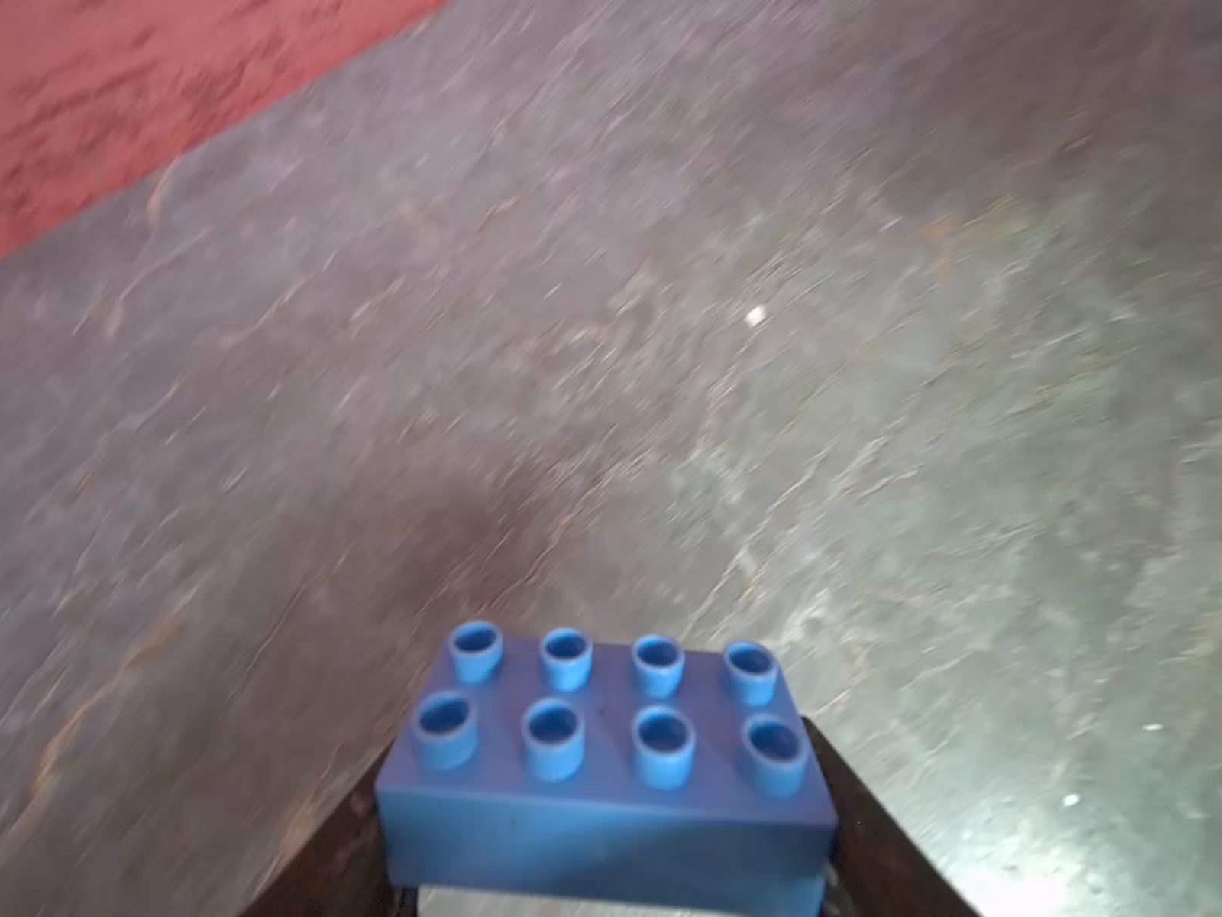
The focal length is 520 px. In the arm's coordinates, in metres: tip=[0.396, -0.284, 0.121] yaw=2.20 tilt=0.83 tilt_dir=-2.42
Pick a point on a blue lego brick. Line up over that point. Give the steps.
Blue lego brick: at (717, 845)
Where the gripper would land: (602, 745)
Gap right in the image: about 0.017 m
Gap up in the image: about -0.009 m
Image right, in the arm's axes = (cos(yaw), sin(yaw)) = (cos(2.20), sin(2.20)) = (-0.589, 0.808)
Image up, in the arm's axes = (-sin(yaw), cos(yaw)) = (-0.808, -0.589)
Move = gap right * image right + gap up * image up = 0.017 * (-0.589, 0.808) + (-0.009) * (-0.808, -0.589) = (-0.003, 0.019) m
Target = tip + move = (0.396, -0.284) + (-0.003, 0.019) = (0.393, -0.265) m
Distance to move = sqrt((-0.003)^2 + 0.019^2) = 0.019 m
Lined up already (within 0.02 m)? 0.019 < 0.02, so yes
